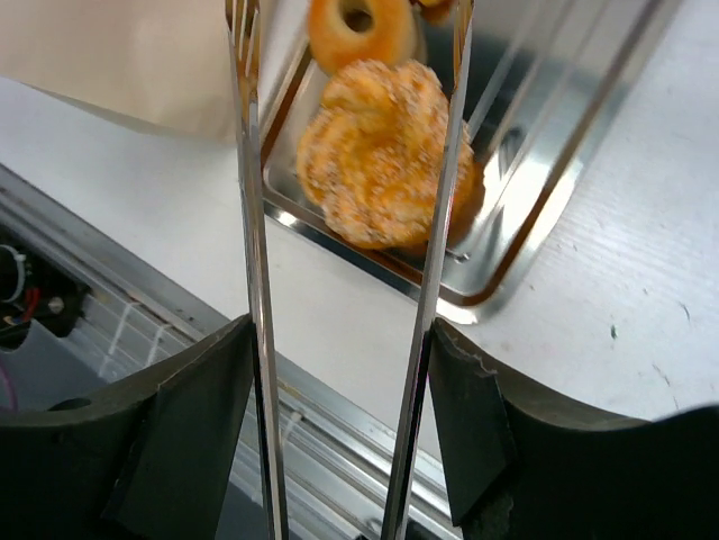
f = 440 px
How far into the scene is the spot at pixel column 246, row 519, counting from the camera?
approximately 16.4 in

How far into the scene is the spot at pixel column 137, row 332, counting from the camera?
approximately 18.2 in

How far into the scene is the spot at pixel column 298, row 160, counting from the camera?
approximately 11.6 in

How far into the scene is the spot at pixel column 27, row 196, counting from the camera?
approximately 20.4 in

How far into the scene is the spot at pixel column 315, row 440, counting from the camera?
approximately 15.4 in

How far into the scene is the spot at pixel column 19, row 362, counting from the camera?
approximately 20.7 in

